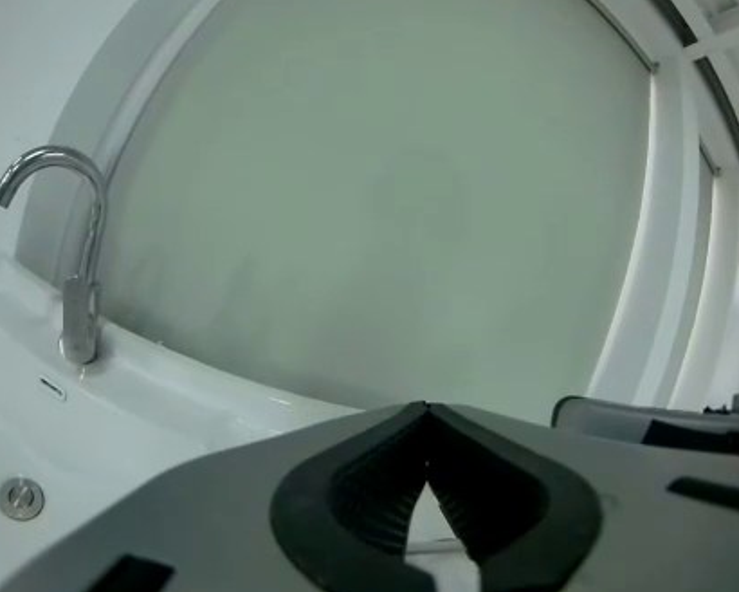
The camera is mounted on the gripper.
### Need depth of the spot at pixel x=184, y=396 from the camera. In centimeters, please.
36.5

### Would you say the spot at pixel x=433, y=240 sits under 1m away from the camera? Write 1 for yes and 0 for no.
1

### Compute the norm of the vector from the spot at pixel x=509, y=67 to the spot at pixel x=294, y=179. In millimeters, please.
706

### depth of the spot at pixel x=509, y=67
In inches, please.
22.6

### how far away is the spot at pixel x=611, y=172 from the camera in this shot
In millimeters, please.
690

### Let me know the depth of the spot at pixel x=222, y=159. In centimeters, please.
52.4

